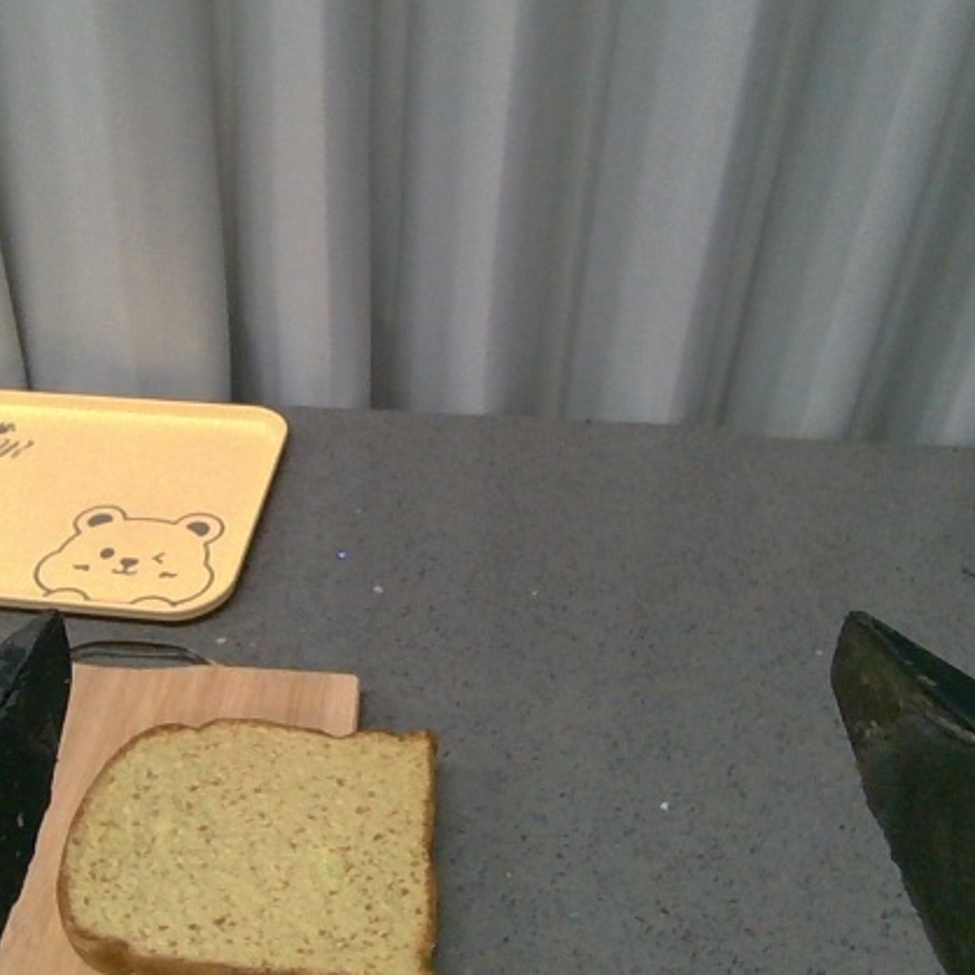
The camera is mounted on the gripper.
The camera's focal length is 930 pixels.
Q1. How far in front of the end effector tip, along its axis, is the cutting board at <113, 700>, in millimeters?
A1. about 245 mm

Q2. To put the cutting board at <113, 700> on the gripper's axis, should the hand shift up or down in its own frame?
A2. down

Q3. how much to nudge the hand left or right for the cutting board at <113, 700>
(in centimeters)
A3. left: 12.6 cm

